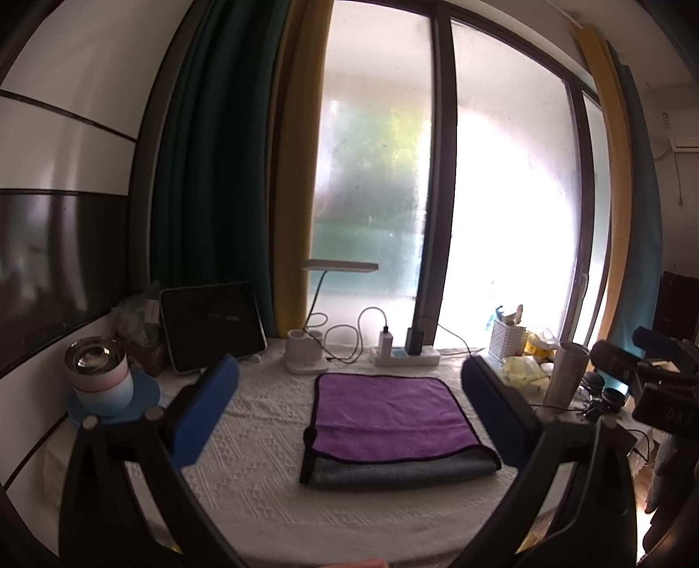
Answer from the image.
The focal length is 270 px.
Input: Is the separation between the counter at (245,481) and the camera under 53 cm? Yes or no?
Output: Yes.
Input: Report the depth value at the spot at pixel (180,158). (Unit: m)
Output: Looks like 0.542 m.
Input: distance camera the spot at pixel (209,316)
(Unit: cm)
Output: I'd say 54.1 cm.
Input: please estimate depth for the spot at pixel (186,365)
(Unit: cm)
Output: I'd estimate 46.8 cm.
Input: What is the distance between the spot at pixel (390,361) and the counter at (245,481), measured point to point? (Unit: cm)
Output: My estimate is 47.3 cm.
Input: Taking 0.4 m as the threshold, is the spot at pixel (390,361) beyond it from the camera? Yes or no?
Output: Yes.
